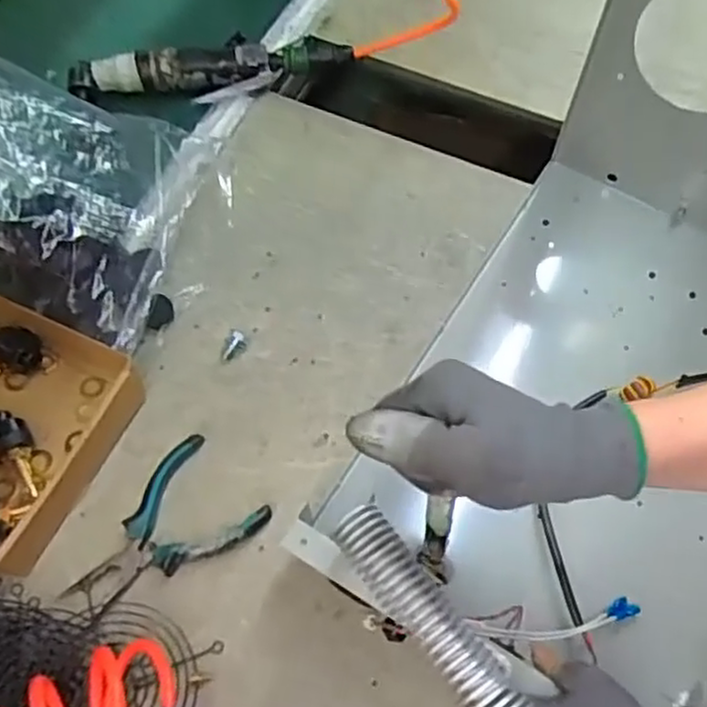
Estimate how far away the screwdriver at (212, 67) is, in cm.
73.6
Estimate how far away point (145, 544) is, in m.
0.529
